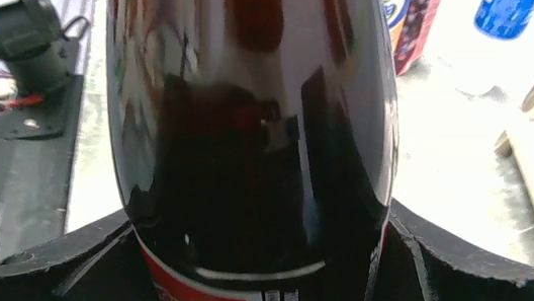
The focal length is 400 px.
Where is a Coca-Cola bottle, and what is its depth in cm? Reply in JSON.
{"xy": [253, 94], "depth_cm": 6.5}
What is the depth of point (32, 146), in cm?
47.9
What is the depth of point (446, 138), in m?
0.52
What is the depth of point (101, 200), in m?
0.44
